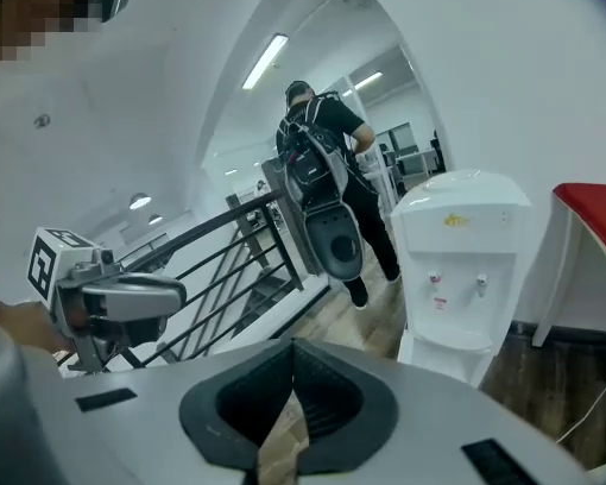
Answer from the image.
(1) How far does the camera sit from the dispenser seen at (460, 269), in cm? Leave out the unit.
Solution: 34.3
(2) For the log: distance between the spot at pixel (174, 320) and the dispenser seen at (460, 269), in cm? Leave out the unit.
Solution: 294.0
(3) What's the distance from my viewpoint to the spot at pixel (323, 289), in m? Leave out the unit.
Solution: 1.616
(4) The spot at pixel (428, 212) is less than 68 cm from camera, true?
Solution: yes
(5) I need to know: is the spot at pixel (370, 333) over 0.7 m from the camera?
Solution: yes
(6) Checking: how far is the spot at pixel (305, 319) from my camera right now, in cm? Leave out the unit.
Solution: 141.3
